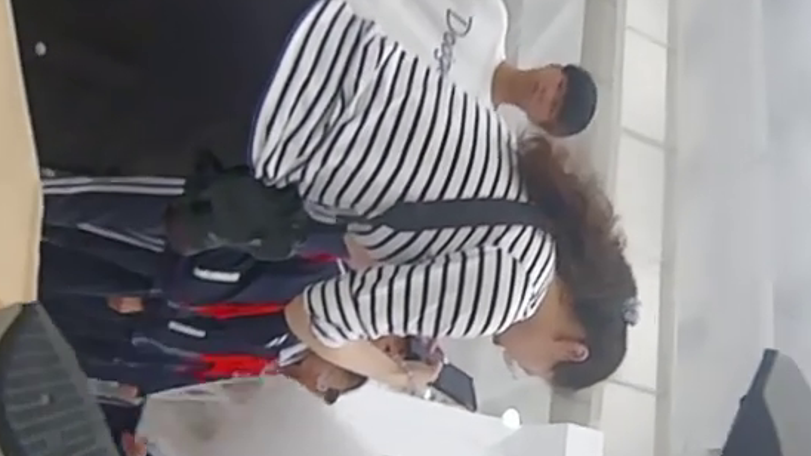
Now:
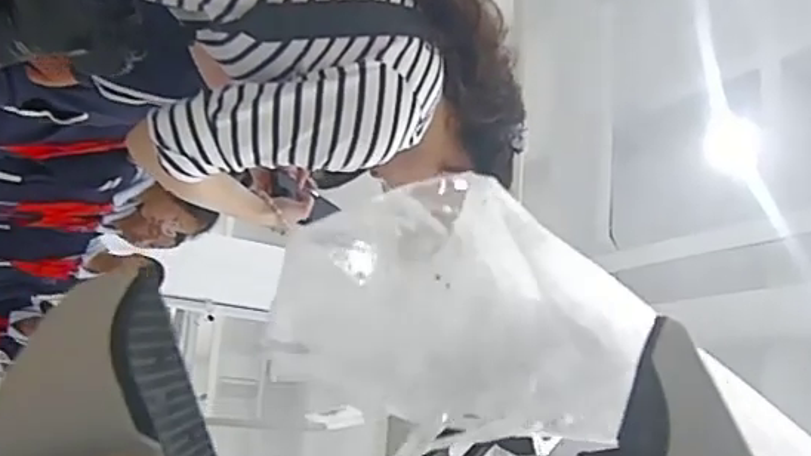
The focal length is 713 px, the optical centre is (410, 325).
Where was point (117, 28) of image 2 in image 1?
[286, 223]
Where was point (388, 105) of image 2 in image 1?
[503, 282]
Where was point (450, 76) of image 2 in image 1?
[561, 256]
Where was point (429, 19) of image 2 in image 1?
[542, 211]
